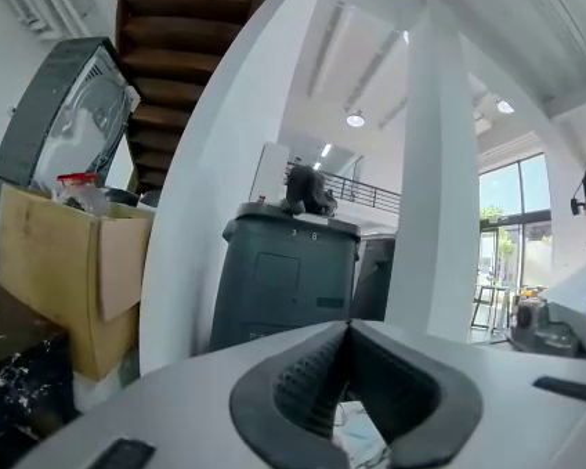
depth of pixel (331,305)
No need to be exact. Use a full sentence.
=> Along the camera's viewing axis, pixel (331,305) is 0.8 m out.
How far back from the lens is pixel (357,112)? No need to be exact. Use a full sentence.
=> Pixel (357,112) has a depth from the camera of 5.0 m.
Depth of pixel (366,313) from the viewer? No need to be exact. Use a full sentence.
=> Pixel (366,313) sits 1.1 m from the camera.
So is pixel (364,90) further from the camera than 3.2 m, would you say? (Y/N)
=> Y
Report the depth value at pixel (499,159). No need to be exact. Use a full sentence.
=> In camera coordinates, pixel (499,159) has a depth of 3.9 m.
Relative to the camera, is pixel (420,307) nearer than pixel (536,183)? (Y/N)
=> Y
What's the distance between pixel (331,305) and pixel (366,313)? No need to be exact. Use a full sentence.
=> In the real scene, pixel (331,305) and pixel (366,313) are separated by 0.4 m, point to point.
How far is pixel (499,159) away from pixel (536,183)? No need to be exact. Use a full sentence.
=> Measured in 3D, the distance from pixel (499,159) to pixel (536,183) is 1.4 m.
